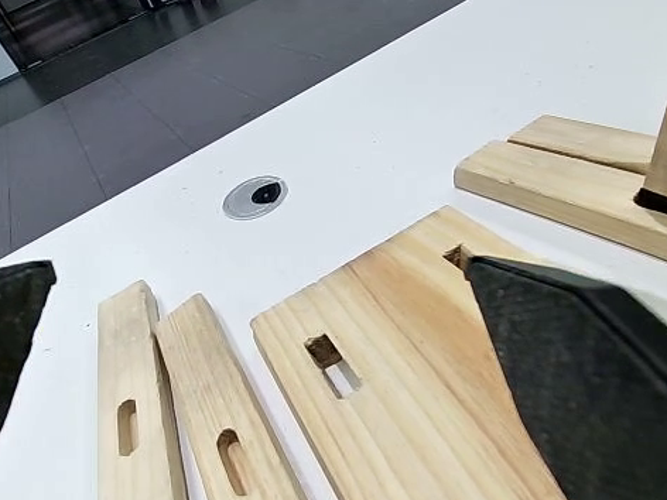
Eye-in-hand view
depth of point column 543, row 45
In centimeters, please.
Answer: Maybe 46.4 centimeters.
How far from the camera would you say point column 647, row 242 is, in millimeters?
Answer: I'd say 246 millimeters.
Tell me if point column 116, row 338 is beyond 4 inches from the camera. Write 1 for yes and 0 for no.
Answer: 1
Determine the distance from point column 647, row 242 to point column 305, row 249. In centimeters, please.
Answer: Around 20.1 centimeters, point to point.
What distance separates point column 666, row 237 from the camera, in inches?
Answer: I'd estimate 9.4 inches.
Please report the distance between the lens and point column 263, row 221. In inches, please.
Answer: The depth is 14.2 inches.
